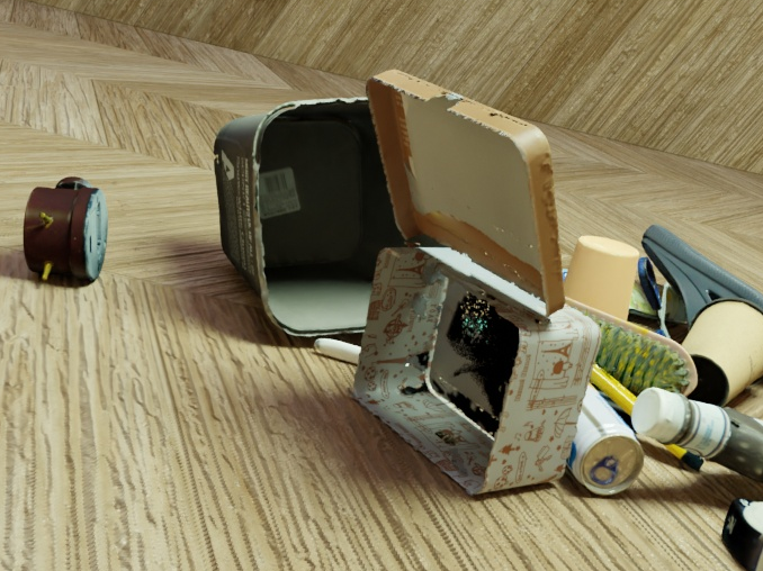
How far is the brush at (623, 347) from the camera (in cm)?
90.4
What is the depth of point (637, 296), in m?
1.185
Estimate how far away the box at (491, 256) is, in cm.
71.8
